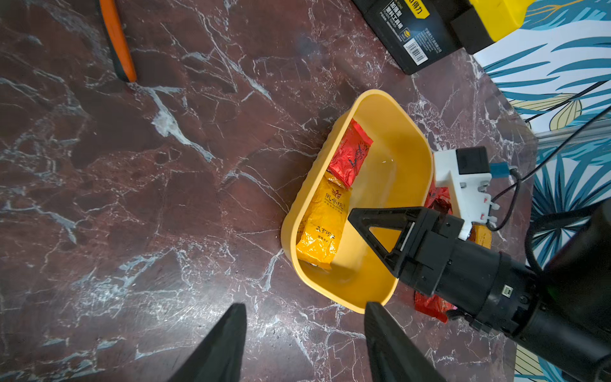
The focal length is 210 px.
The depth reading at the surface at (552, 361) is 152 millimetres.
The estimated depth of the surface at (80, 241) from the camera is 190 millimetres.
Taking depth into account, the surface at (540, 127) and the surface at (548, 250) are 355 millimetres apart.
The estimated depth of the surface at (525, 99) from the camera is 606 millimetres.
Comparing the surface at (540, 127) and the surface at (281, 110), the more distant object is the surface at (540, 127).
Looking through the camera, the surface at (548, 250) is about 613 millimetres away.
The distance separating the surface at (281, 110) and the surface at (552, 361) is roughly 324 millimetres.
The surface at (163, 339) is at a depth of 215 millimetres.
